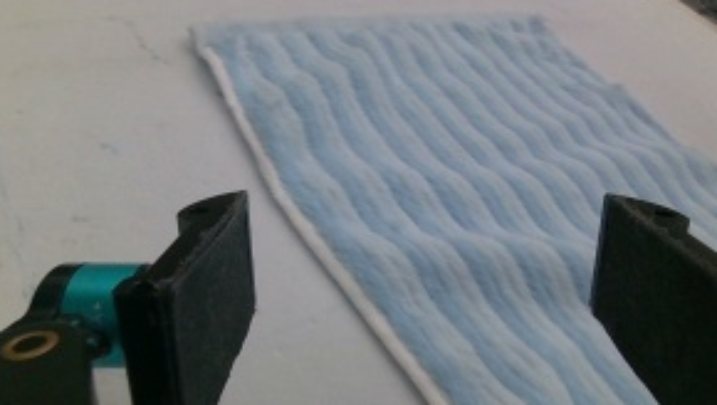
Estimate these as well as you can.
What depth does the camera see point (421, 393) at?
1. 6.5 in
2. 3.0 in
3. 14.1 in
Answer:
1. 6.5 in
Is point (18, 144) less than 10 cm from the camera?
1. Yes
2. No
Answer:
2. No
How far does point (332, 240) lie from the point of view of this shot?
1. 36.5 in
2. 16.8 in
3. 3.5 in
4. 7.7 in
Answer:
4. 7.7 in
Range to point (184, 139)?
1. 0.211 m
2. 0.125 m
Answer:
1. 0.211 m
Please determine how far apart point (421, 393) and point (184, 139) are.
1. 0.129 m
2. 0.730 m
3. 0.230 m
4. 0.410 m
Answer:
1. 0.129 m
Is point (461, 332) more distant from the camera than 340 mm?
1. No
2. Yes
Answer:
1. No
